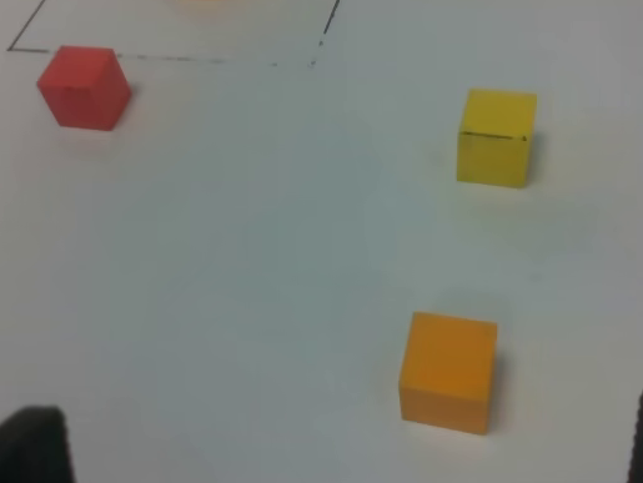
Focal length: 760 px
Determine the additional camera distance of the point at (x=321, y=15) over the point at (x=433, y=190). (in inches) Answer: About 4.8 inches.
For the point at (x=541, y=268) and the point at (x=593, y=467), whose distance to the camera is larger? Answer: The point at (x=541, y=268).
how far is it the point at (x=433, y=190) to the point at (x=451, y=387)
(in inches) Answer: About 6.2 inches.
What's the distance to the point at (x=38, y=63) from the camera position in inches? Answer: About 22.9 inches.
